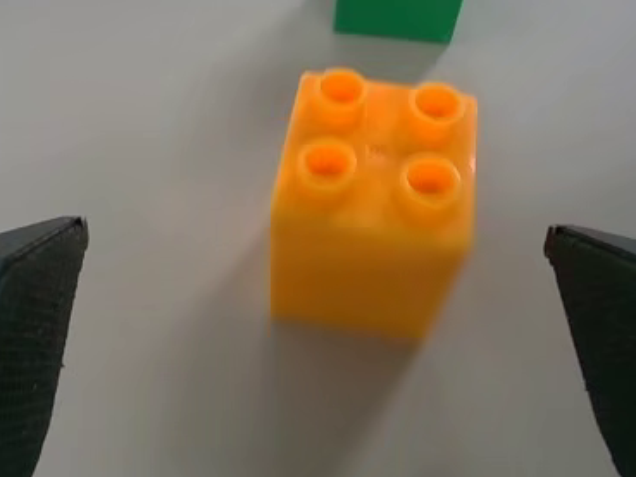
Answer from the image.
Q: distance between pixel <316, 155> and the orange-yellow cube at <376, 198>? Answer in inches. around 0.5 in
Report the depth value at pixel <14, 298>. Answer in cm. around 7.2 cm
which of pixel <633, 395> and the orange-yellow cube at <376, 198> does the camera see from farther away the orange-yellow cube at <376, 198>
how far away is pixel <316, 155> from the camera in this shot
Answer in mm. around 110 mm
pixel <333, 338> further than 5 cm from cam yes
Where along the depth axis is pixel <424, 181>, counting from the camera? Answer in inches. around 4.3 in
